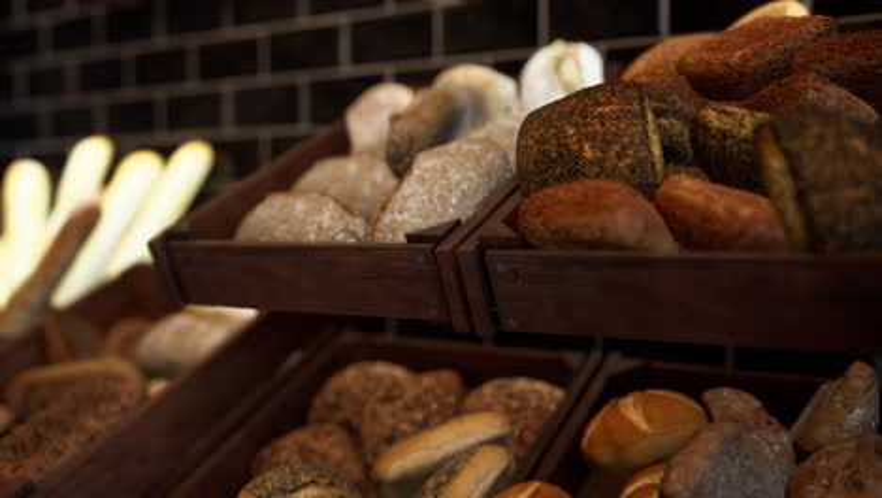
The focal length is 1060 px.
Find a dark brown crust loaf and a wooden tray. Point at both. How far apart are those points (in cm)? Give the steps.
Dark brown crust loaf: pixel (594, 217), depth: about 113.1 cm
Wooden tray: pixel (313, 263), depth: about 133.1 cm
Gap in the image plane: about 32.8 cm
Depth gap = 133.1 - 113.1 = 20.0 cm
Straight-line distance = sqrt(gap in the image plane^2 + depth gap^2) = sqrt(32.8^2 + 20.0^2) = 38.4 cm
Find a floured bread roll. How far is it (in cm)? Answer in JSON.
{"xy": [443, 187], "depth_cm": 137.7}
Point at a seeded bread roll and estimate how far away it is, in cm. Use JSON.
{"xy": [751, 55], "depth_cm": 132.8}
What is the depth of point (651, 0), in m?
1.888
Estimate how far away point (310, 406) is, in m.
1.788
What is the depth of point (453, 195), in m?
1.372
